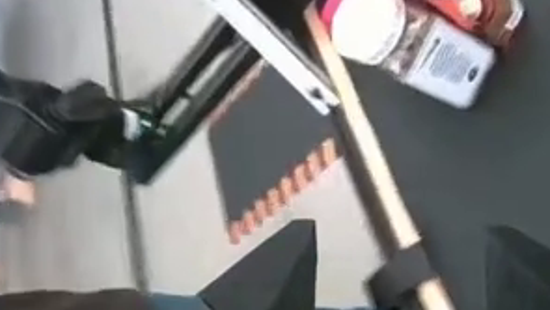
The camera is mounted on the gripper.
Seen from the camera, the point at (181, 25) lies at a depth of 96.8 inches.
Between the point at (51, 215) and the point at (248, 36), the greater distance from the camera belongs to the point at (51, 215).
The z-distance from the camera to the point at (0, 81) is 23.2 inches.
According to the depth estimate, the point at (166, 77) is 26.5 inches from the camera.
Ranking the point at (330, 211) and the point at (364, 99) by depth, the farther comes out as the point at (330, 211).
